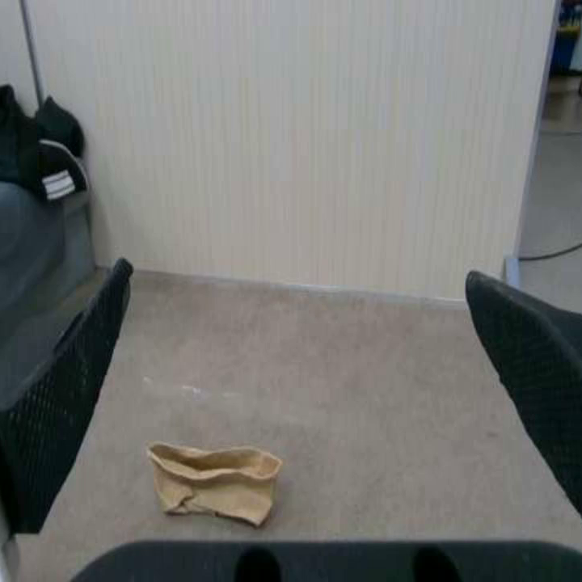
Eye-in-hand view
- Figure out the length of the paper bag. Round it.
- ~0.19 m
- How far is the paper bag from where the picture was taken? Round it.
- ~0.59 m
